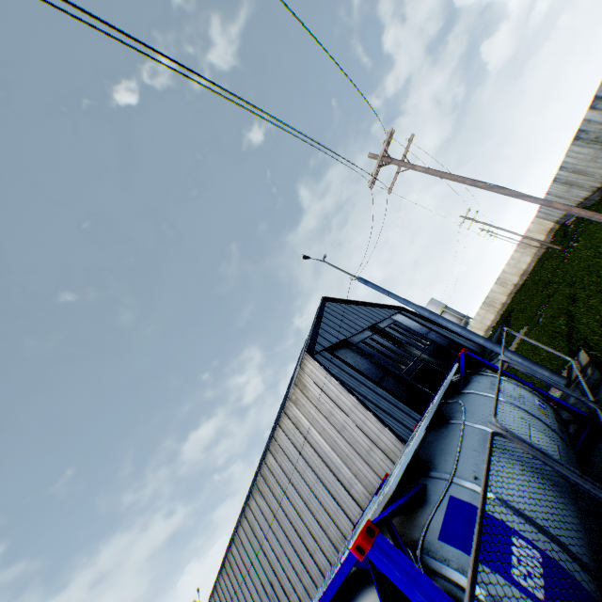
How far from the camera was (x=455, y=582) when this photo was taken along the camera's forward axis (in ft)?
9.21

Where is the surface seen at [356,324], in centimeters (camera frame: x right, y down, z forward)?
(564, 236, 3083)

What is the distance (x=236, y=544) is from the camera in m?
29.9

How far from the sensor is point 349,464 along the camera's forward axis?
63.4 feet

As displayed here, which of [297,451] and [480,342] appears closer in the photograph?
[480,342]

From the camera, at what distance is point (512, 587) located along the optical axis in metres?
2.86

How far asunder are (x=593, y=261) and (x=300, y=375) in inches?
699

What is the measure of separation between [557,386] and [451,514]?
18.7 feet

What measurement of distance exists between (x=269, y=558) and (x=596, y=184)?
38.7 m

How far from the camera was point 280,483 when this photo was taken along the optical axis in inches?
966

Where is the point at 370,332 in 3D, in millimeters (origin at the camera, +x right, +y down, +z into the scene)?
(6801, 3100, 29609)

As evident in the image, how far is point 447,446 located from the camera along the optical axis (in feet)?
15.9

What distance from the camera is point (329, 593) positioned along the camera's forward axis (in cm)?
314

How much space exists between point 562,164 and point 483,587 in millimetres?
25329

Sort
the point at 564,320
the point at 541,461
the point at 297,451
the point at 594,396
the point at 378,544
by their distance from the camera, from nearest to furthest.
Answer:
the point at 378,544 < the point at 541,461 < the point at 594,396 < the point at 564,320 < the point at 297,451

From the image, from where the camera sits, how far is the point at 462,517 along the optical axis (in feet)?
11.5

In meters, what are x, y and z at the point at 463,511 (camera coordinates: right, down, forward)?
(1.93, 2.51, 3.59)

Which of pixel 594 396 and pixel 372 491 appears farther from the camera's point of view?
pixel 372 491

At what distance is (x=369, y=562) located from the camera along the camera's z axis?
281 centimetres

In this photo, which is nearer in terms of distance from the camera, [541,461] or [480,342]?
[541,461]

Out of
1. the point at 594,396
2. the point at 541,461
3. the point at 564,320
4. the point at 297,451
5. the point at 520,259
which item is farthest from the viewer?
the point at 520,259

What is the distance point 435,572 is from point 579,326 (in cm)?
1195

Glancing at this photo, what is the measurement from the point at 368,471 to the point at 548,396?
13.8 metres
